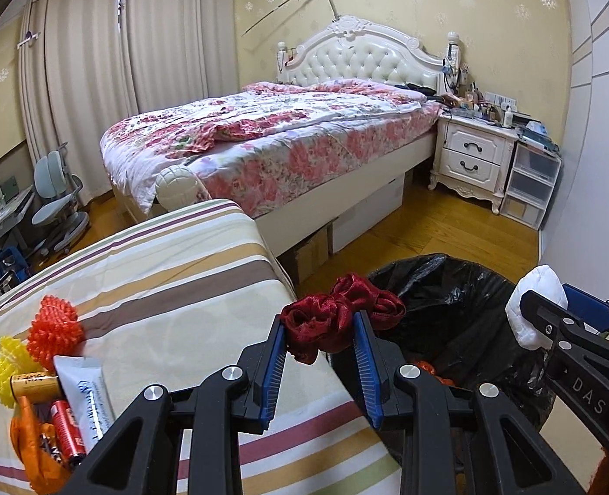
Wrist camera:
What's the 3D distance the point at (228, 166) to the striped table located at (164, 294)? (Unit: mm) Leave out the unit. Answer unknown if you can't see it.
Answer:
444
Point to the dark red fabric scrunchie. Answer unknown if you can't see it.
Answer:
(338, 314)
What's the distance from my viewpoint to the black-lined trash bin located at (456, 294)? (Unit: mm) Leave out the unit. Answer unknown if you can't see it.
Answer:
302
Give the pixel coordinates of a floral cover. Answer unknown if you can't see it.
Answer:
(273, 138)
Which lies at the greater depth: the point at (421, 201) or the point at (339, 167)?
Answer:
point at (421, 201)
